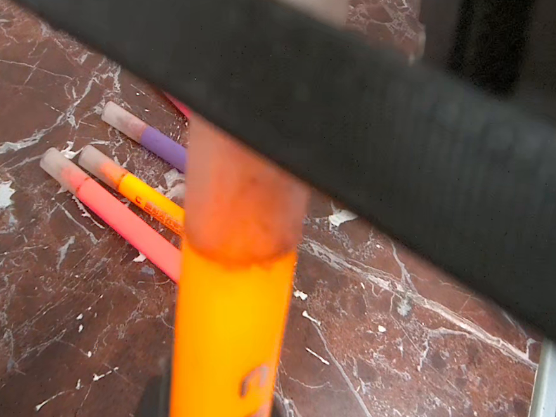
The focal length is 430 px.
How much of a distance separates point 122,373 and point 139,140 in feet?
0.500

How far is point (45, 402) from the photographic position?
0.700ft

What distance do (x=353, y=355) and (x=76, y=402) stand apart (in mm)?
163

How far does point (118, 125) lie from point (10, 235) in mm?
107

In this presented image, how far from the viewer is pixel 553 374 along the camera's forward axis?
1.075ft

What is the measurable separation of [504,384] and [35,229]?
1.023 ft

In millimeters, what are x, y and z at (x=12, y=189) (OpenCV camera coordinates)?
(-176, -11, 260)

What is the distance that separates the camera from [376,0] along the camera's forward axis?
52.9 centimetres

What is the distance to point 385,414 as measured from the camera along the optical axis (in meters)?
0.274

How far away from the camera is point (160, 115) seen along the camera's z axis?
33.1 centimetres

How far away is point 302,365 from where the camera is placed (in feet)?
0.889

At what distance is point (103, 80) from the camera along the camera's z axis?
0.330 meters

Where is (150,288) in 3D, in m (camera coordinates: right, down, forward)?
(-0.080, 0.045, 0.261)

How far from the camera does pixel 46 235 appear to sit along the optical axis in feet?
0.832

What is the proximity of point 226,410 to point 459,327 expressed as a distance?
0.293m

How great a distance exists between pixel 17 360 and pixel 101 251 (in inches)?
2.82

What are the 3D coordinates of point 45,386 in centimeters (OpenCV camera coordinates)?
(-12.2, 8.6, 21.7)

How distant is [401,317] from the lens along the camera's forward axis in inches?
12.22
